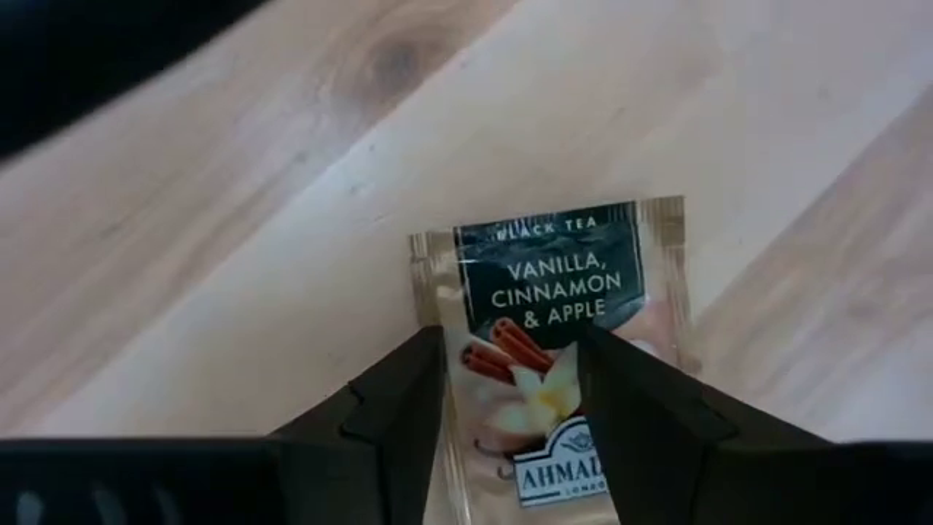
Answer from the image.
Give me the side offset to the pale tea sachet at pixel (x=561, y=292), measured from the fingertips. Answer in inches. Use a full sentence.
Lining my fingers up with the pale tea sachet at pixel (x=561, y=292) takes a sideways move of 0.4 in to the right.

